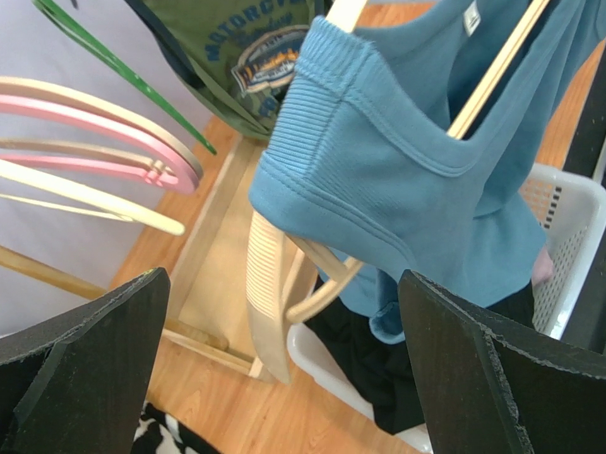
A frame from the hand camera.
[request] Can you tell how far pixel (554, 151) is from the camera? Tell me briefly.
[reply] Pixel (554, 151) is at a depth of 61.2 centimetres.
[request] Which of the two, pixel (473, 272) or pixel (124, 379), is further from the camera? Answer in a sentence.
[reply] Between pixel (473, 272) and pixel (124, 379), the one lying at greater depth is pixel (473, 272).
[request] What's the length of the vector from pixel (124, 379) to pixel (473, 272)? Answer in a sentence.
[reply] The real-world distance between pixel (124, 379) and pixel (473, 272) is approximately 38.9 centimetres.
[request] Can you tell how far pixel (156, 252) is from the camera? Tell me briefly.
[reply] The image puts pixel (156, 252) at a depth of 82.5 centimetres.
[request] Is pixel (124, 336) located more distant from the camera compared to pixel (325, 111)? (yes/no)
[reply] no
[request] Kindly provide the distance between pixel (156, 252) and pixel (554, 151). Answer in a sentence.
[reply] A straight line from pixel (156, 252) to pixel (554, 151) would be 71.8 centimetres long.
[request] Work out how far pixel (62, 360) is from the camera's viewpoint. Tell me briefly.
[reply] The range from the camera to pixel (62, 360) is 7.7 centimetres.
